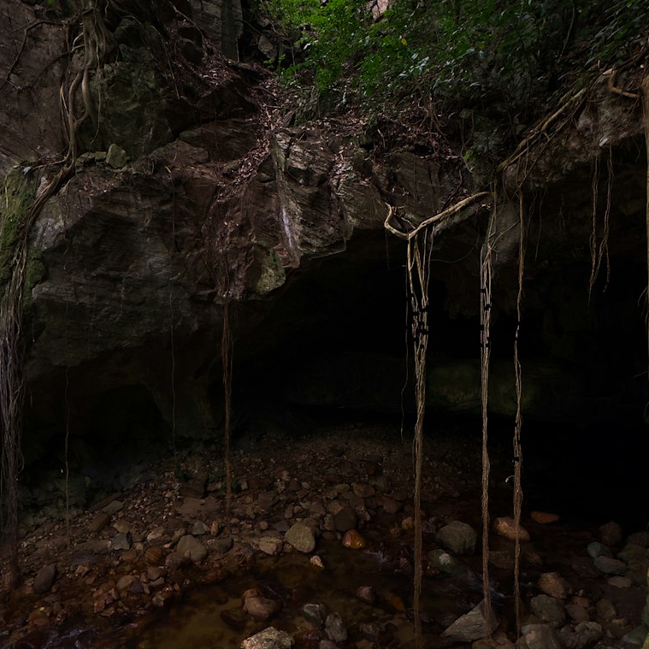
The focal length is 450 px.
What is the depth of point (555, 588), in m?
3.483
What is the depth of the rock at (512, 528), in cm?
428.1
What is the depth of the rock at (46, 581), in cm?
396.1
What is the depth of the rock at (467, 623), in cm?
310.5
